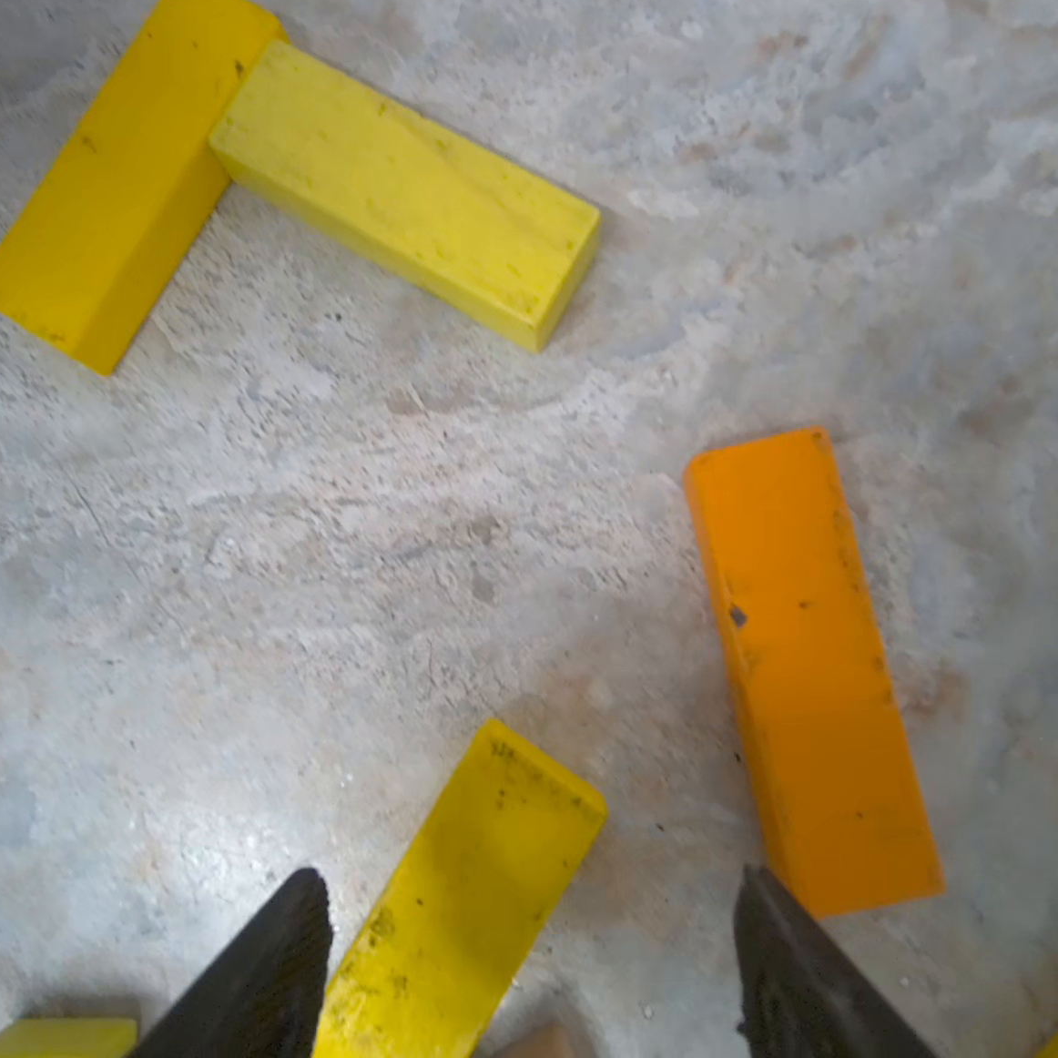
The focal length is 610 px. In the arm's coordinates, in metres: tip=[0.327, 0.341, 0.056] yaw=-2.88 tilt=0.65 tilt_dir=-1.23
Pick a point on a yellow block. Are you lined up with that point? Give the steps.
Yellow block: pixel (460, 912)
Going straight down, the gripper lands at: (532, 845)
Gap right in the picture ≈ -0.014 m
Gap up in the picture ≈ -0.013 m
Picture right, in the arm's axes = (cos(yaw), sin(yaw)) = (cos(-2.88), sin(-2.88)) = (-0.966, -0.259)
Picture up, in the arm's axes = (-sin(yaw), cos(yaw)) = (0.259, -0.966)
Move = gap right * picture right + gap up * picture up = -0.014 * (-0.966, -0.259) + (-0.013) * (0.259, -0.966) = (0.010, 0.016) m
New position = tip + move = (0.327, 0.341) + (0.010, 0.016) = (0.337, 0.357) m
Distance to move = sqrt(0.010^2 + 0.016^2) = 0.019 m
Lined up (within 0.02 m)? 0.019 < 0.02, so yes
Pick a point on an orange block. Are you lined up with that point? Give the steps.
Orange block: pixel (808, 675)
Going straight down, the gripper lands at: (532, 845)
Gap right in the picture ≈ 0.055 m
Gap up in the picture ≈ 0.031 m
Picture right, in the arm's axes = (cos(yaw), sin(yaw)) = (cos(-2.88), sin(-2.88)) = (-0.966, -0.259)
Picture up, in the arm's axes = (-sin(yaw), cos(yaw)) = (0.259, -0.966)
Move = gap right * picture right + gap up * picture up = 0.055 * (-0.966, -0.259) + 0.031 * (0.259, -0.966) = (-0.045, -0.044) m
New position = tip + move = (0.327, 0.341) + (-0.045, -0.044) = (0.282, 0.297) m
Distance to move = sqrt((-0.045)^2 + (-0.044)^2) = 0.063 m
Lined up (within 0.02 m)? 0.063 >= 0.02, so no
